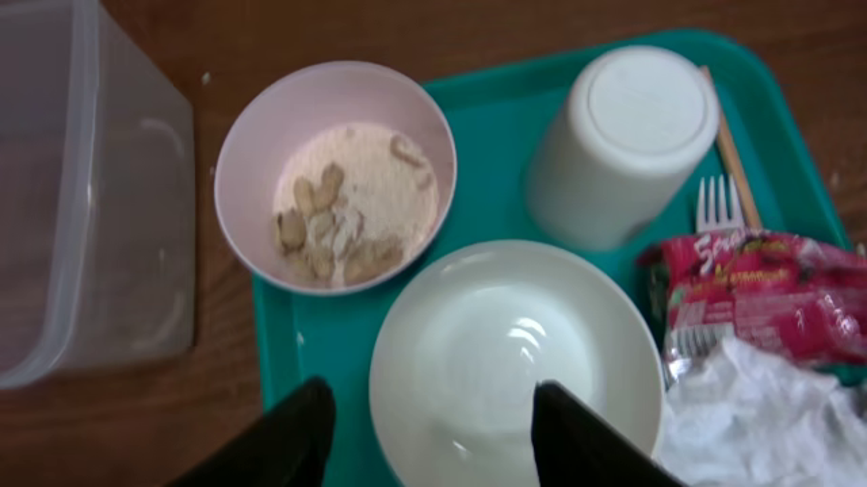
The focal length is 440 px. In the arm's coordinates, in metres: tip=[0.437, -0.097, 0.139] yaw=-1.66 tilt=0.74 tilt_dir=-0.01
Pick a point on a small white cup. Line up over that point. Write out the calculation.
Small white cup: at (627, 142)
Going straight down, the gripper lands at: (450, 385)
Gap right in the image ≈ 0.069 m
Gap up in the image ≈ 0.089 m
Image right, in the arm's axes = (cos(yaw), sin(yaw)) = (cos(-1.66), sin(-1.66)) = (-0.089, -0.996)
Image up, in the arm's axes = (-sin(yaw), cos(yaw)) = (0.996, -0.089)
Move = gap right * image right + gap up * image up = 0.069 * (-0.089, -0.996) + 0.089 * (0.996, -0.089) = (0.083, -0.077) m
Target = tip + move = (0.437, -0.097) + (0.083, -0.077) = (0.520, -0.174) m
Distance to move = sqrt(0.083^2 + (-0.077)^2) = 0.113 m
Lined up before moving (within 0.02 m)? 0.113 >= 0.02, so no
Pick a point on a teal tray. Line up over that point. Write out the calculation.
Teal tray: at (501, 100)
Going straight down, the gripper lands at: (450, 385)
Gap right in the image ≈ 0.031 m
Gap up in the image ≈ 0.166 m
Image right, in the arm's axes = (cos(yaw), sin(yaw)) = (cos(-1.66), sin(-1.66)) = (-0.089, -0.996)
Image up, in the arm's axes = (-sin(yaw), cos(yaw)) = (0.996, -0.089)
Move = gap right * image right + gap up * image up = 0.031 * (-0.089, -0.996) + 0.166 * (0.996, -0.089) = (0.163, -0.046) m
Target = tip + move = (0.437, -0.097) + (0.163, -0.046) = (0.600, -0.143) m
Distance to move = sqrt(0.163^2 + (-0.046)^2) = 0.169 m
Lined up before moving (within 0.02 m)? 0.169 >= 0.02, so no
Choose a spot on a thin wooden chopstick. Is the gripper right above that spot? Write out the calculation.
Thin wooden chopstick: at (733, 164)
Going straight down, the gripper lands at: (450, 385)
Gap right in the image ≈ 0.156 m
Gap up in the image ≈ 0.116 m
Image right, in the arm's axes = (cos(yaw), sin(yaw)) = (cos(-1.66), sin(-1.66)) = (-0.089, -0.996)
Image up, in the arm's axes = (-sin(yaw), cos(yaw)) = (0.996, -0.089)
Move = gap right * image right + gap up * image up = 0.156 * (-0.089, -0.996) + 0.116 * (0.996, -0.089) = (0.102, -0.166) m
Target = tip + move = (0.437, -0.097) + (0.102, -0.166) = (0.539, -0.263) m
Distance to move = sqrt(0.102^2 + (-0.166)^2) = 0.195 m
Lined up (within 0.02 m)? 0.195 >= 0.02, so no
